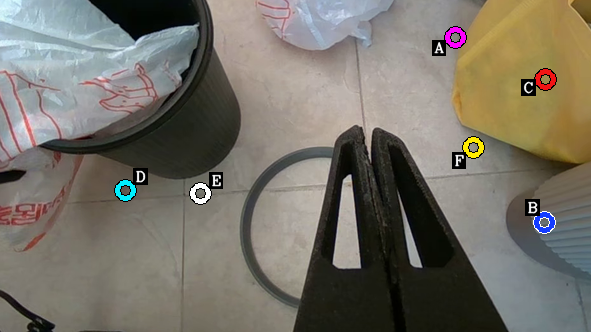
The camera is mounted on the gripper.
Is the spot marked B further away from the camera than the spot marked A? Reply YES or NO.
NO

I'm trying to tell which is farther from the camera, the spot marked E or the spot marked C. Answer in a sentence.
Between the spot marked E and the spot marked C, the more distant from the lens is the spot marked E.

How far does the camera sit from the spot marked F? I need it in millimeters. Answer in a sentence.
Looking through the camera, the spot marked F is about 650 millimetres away.

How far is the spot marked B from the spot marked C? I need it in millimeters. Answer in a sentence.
Between the spot marked B and the spot marked C, the distance is 187 millimetres.

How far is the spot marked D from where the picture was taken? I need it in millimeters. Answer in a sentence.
Relative to the camera, the spot marked D sits at a depth of 697 millimetres.

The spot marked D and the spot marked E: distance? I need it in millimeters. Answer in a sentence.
The spot marked D and the spot marked E sit about 122 millimetres from each other.

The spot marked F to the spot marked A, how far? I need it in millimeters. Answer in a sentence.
The real-world distance between the spot marked F and the spot marked A is approximately 203 millimetres.

